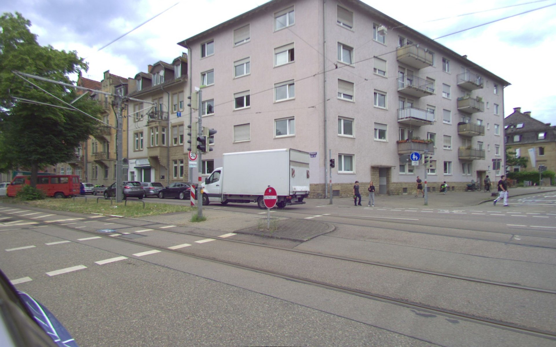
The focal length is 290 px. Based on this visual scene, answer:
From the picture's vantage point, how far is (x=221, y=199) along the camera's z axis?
53.6 feet

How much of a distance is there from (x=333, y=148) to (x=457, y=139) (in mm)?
21048

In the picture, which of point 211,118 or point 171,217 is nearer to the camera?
point 171,217

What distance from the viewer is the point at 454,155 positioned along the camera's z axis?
111 ft

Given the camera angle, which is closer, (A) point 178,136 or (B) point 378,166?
(B) point 378,166

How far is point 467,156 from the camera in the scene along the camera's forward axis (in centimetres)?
3346

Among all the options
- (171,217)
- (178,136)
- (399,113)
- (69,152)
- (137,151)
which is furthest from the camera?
(137,151)

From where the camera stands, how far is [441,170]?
3184cm

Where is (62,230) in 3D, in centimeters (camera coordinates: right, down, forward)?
(-681, 182, 934)

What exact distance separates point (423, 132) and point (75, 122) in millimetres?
31655

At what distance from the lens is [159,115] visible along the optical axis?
1322 inches

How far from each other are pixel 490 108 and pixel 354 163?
3035cm

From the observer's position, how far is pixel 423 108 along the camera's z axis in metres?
30.1

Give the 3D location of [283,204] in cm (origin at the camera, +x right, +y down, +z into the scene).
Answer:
(56, 166, 1569)

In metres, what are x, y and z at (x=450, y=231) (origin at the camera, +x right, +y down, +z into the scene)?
(4.96, 1.62, 8.13)

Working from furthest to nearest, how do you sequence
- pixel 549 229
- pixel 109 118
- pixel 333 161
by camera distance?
pixel 109 118 > pixel 333 161 > pixel 549 229

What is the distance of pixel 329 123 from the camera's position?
72.3 feet

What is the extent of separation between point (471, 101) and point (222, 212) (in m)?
33.8

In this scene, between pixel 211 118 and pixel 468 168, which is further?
pixel 468 168

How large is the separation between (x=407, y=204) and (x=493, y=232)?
38.7ft

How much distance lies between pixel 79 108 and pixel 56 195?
6.88 m

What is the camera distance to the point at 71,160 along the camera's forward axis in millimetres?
22629

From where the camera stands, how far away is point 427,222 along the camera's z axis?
1005 cm
